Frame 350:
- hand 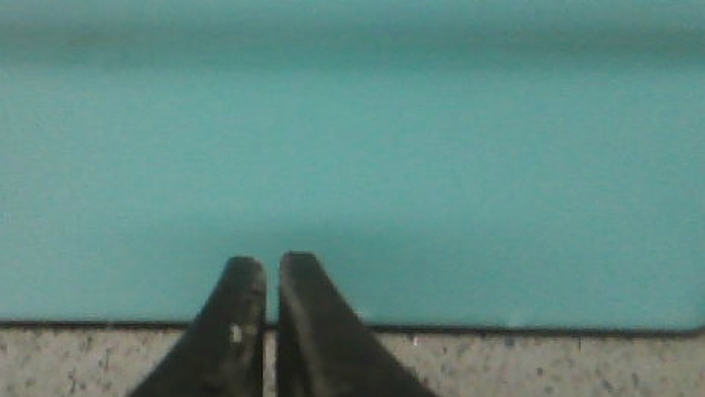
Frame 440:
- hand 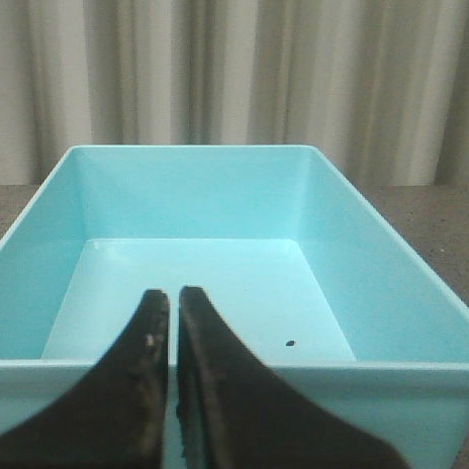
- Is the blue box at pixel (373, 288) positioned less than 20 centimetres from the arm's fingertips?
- no
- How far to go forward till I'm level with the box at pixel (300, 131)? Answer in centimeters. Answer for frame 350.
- I'd say 7.0 centimetres.
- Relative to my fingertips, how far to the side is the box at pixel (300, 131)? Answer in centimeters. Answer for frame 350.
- Looks like 0.9 centimetres right.
